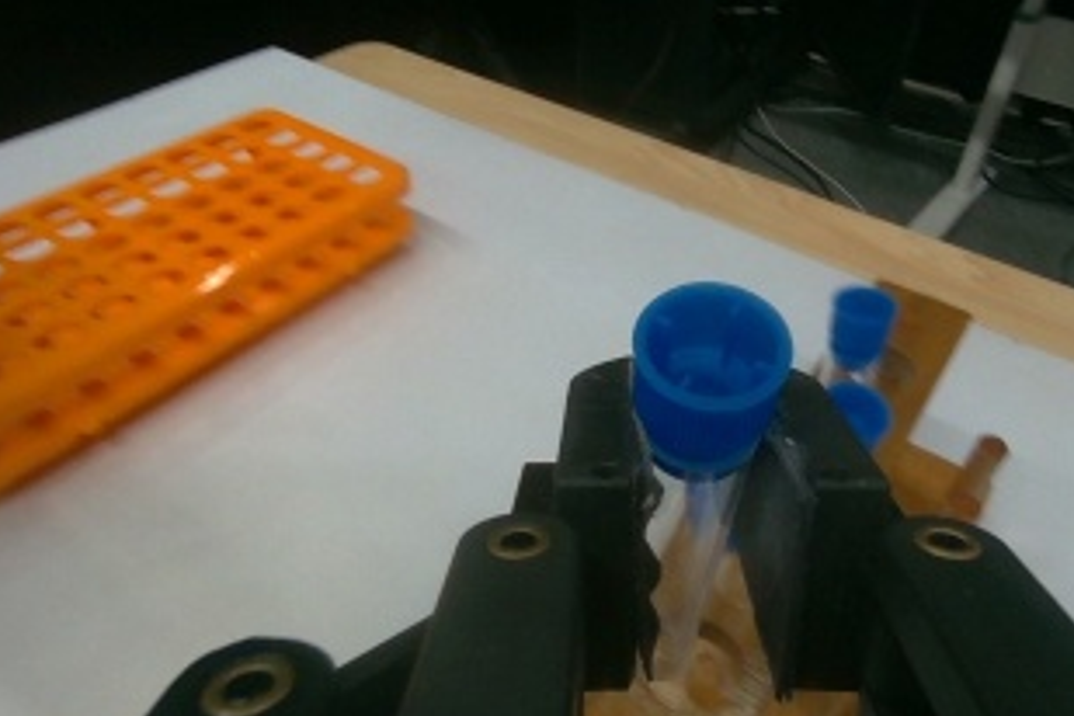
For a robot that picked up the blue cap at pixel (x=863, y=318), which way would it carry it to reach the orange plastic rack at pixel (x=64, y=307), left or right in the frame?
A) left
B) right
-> A
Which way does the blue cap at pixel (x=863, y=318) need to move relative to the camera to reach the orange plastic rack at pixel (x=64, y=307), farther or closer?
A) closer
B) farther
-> B
